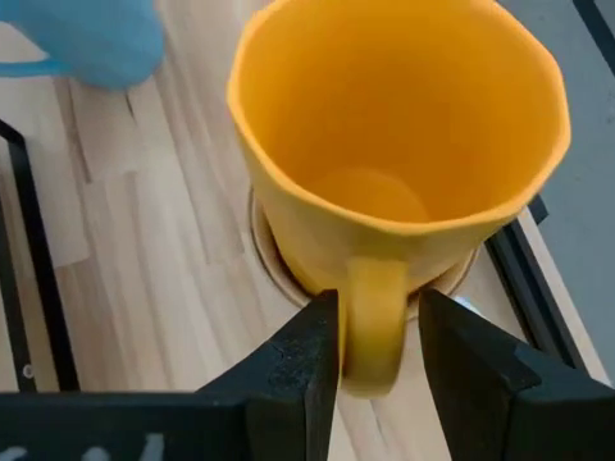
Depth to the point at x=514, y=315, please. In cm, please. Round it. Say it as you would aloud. twenty-seven centimetres
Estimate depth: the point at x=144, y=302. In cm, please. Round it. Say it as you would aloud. twenty-eight centimetres
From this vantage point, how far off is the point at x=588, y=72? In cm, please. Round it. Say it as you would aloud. one hundred twenty-four centimetres
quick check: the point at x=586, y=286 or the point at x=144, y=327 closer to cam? the point at x=144, y=327
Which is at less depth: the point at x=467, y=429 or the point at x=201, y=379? the point at x=467, y=429
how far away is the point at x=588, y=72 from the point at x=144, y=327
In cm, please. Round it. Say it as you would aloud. one hundred forty-nine centimetres
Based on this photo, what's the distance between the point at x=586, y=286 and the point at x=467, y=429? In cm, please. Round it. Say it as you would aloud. one hundred twenty-five centimetres
